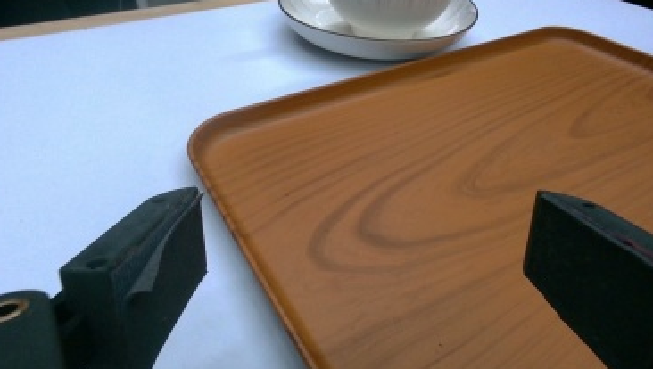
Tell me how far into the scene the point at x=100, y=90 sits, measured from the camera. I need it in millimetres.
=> 288
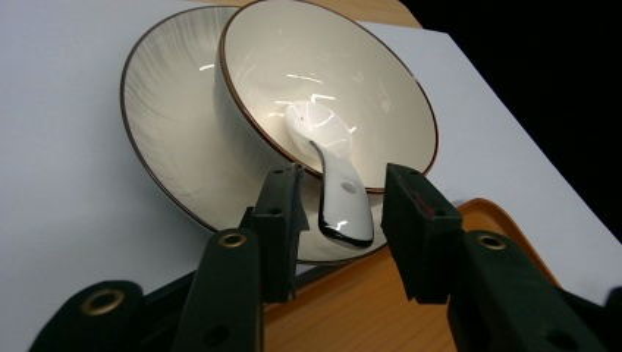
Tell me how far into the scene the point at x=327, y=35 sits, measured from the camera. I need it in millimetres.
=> 184
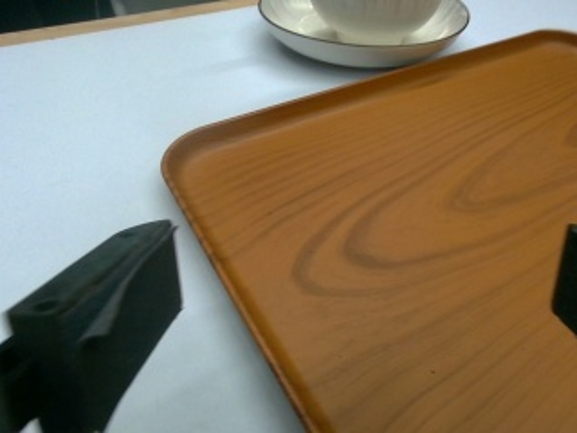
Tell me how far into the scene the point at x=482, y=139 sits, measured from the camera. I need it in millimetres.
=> 239
